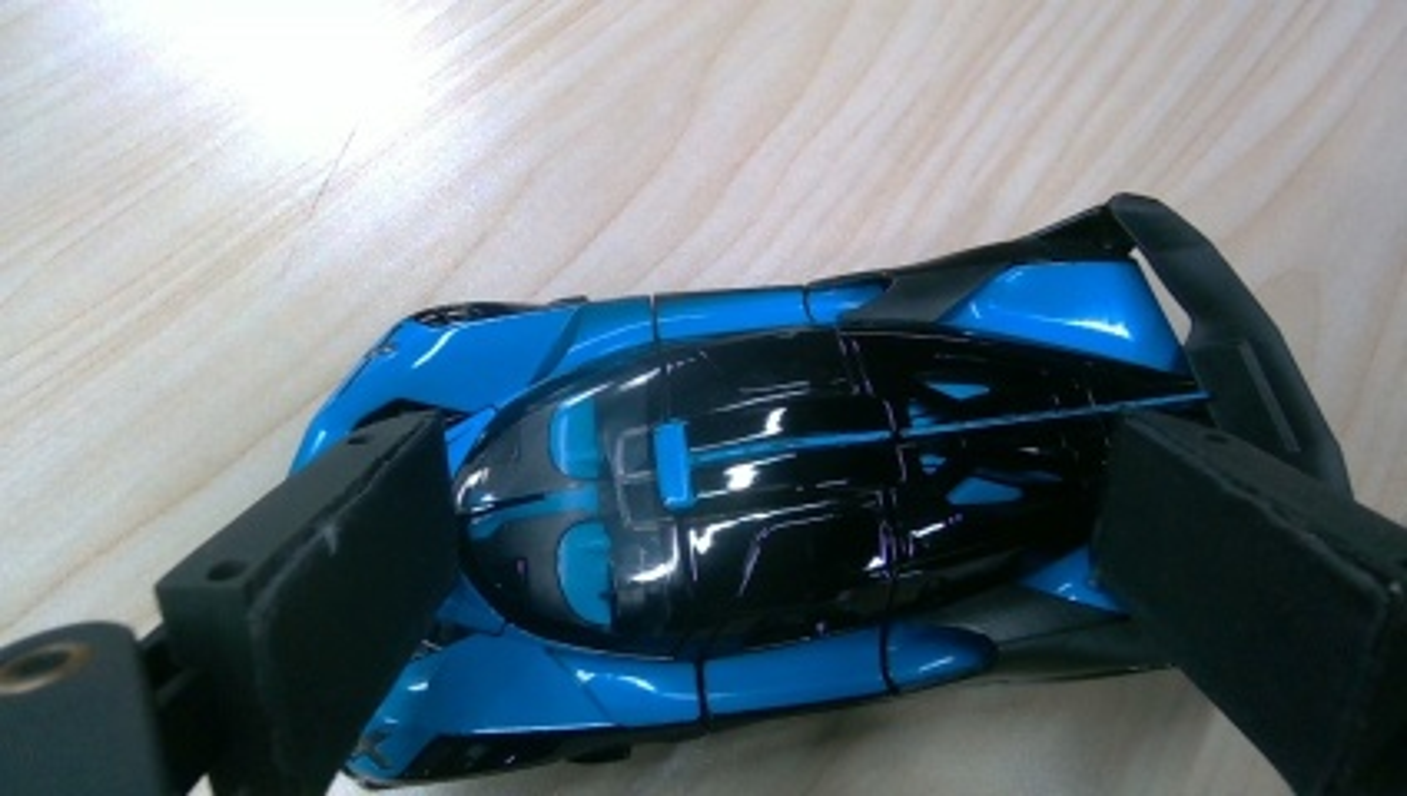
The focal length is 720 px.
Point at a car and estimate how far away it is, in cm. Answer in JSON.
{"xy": [778, 472], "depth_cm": 9.2}
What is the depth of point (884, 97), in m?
0.17
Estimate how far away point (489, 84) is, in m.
0.16
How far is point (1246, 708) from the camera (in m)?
0.07
